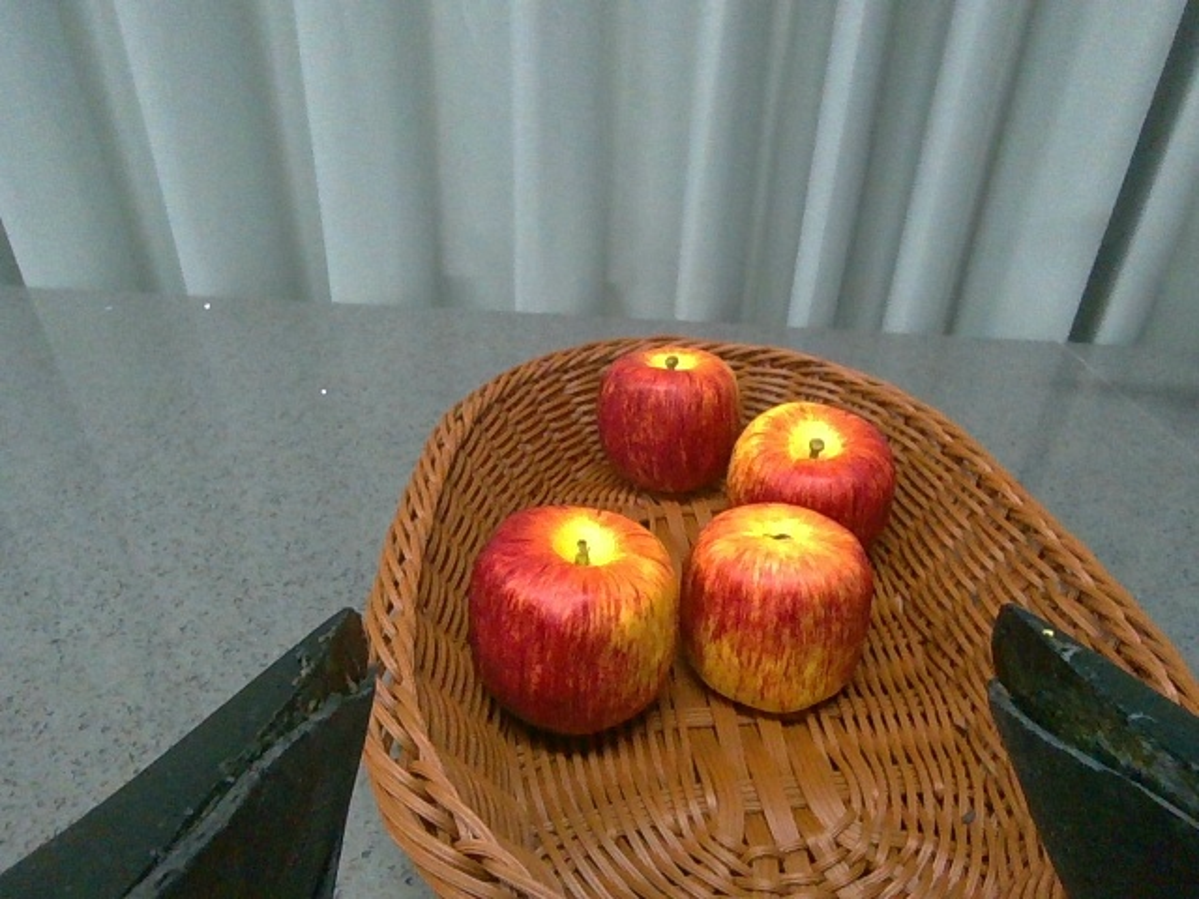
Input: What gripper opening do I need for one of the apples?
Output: 6.5 cm
